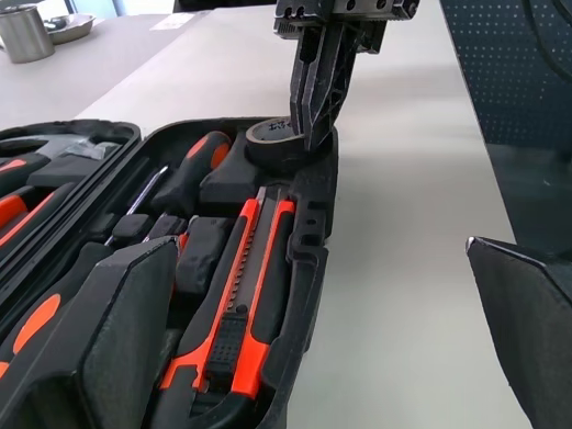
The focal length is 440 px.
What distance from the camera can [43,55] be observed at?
644 millimetres

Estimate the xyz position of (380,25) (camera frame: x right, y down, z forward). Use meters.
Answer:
(0.054, -0.108, 0.251)

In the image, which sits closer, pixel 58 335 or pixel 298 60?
pixel 58 335

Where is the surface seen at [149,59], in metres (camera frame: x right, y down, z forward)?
(-0.173, -0.198, 0.559)

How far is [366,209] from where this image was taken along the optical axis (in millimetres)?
263

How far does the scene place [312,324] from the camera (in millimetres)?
174

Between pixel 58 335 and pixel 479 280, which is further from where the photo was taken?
pixel 479 280

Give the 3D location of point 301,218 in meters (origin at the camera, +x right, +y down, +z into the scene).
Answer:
(0.008, 0.002, 0.220)

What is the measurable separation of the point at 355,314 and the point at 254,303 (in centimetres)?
4.9

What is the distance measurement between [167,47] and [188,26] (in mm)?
127

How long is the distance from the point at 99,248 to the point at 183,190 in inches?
2.30

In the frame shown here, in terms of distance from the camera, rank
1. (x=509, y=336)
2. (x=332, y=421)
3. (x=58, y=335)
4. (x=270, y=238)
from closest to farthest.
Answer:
(x=58, y=335) < (x=509, y=336) < (x=332, y=421) < (x=270, y=238)

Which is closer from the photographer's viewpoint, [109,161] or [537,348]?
[537,348]

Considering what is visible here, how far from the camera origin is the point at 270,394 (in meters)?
0.15

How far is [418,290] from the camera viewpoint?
20.6 cm

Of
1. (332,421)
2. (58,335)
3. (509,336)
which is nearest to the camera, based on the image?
(58,335)

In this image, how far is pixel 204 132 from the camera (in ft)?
1.03

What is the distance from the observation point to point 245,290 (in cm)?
19.5

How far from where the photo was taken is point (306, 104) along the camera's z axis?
254mm

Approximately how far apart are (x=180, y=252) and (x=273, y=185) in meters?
0.07

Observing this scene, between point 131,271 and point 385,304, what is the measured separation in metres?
0.15

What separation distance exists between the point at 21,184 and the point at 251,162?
15.8 centimetres

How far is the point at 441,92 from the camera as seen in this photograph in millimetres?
389
